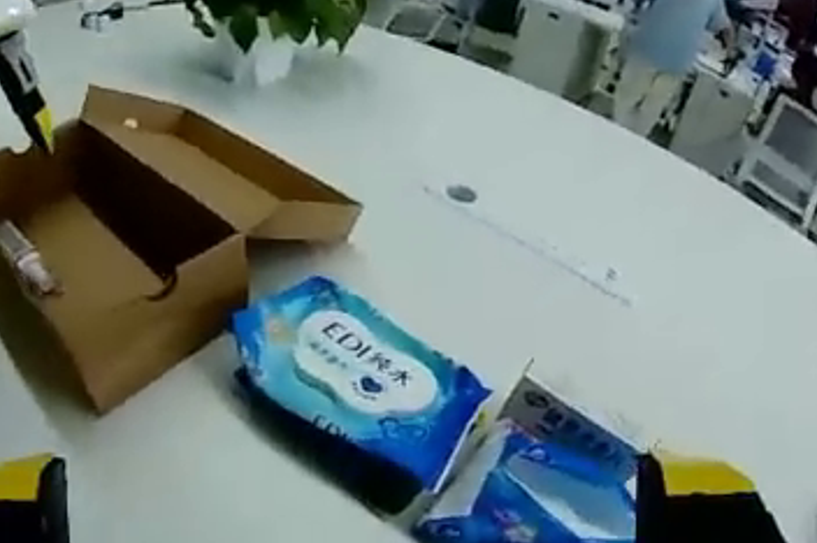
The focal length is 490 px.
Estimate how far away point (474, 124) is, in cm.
79.4
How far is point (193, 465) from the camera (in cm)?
29.7
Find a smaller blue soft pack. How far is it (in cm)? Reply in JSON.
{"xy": [326, 356], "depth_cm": 33.2}
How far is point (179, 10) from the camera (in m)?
1.26
